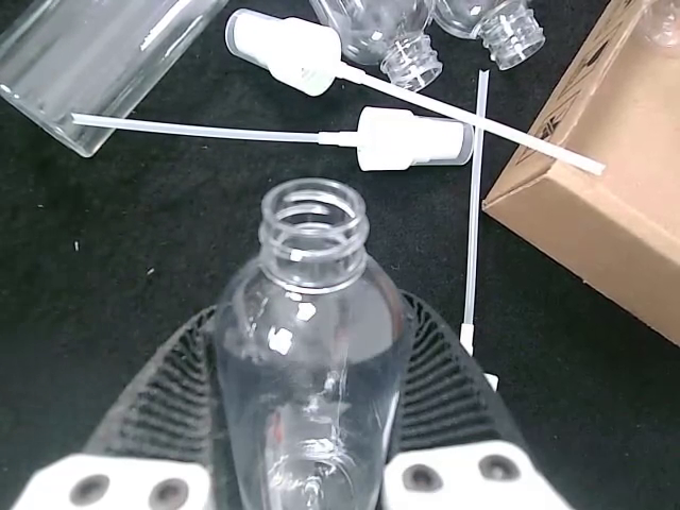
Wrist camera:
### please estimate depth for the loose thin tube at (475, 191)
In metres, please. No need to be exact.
That's 0.20 metres.

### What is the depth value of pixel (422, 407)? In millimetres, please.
Approximately 93 millimetres.

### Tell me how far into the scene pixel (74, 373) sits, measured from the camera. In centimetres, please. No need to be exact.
Around 17 centimetres.

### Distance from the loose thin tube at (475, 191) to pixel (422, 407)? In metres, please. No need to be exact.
It's about 0.12 metres.

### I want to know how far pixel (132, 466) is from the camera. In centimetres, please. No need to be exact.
About 8 centimetres.

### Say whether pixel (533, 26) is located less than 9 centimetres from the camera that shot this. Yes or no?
no

